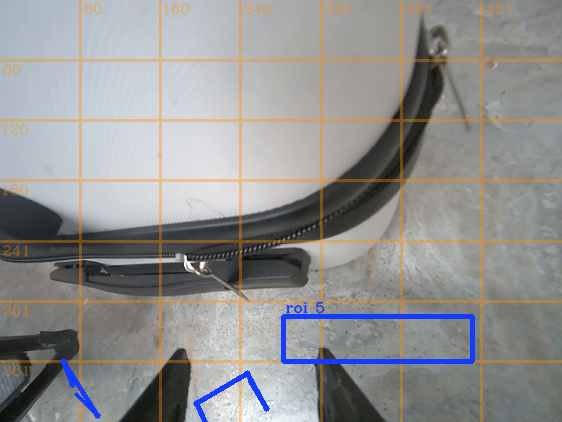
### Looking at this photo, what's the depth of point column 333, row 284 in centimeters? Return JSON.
{"answer_cm": 17.7}

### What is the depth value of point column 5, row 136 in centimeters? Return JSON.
{"answer_cm": 5.7}

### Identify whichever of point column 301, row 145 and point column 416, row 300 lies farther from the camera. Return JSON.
{"answer": "point column 416, row 300"}

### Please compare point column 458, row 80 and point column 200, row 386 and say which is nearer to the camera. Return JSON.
{"answer": "point column 200, row 386"}

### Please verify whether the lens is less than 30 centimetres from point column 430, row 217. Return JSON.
{"answer": true}

